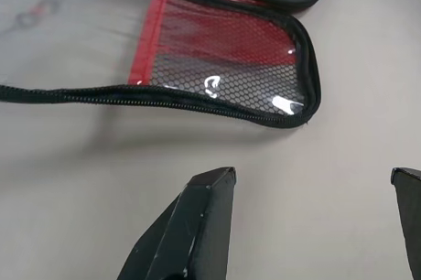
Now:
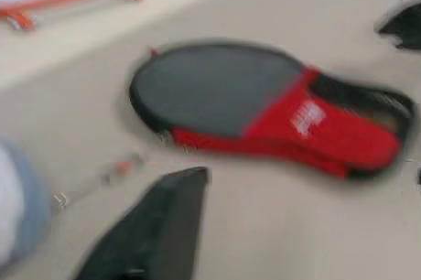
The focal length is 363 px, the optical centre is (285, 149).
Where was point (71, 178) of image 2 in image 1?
out of view
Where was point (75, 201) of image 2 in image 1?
out of view
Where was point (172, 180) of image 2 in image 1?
on the gripper
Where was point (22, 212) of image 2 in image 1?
out of view
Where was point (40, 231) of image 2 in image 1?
out of view
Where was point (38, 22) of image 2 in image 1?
out of view
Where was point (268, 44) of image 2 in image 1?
out of view
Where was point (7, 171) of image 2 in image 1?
out of view
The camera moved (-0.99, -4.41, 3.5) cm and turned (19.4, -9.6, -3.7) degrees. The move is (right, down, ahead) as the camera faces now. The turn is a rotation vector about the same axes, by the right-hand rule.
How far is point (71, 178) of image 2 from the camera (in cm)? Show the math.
In image 1: out of view, so can't triangulate
Estimated depth ~ 28.3 cm
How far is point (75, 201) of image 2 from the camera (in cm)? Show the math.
In image 1: out of view, so can't triangulate
Estimated depth ~ 26.4 cm
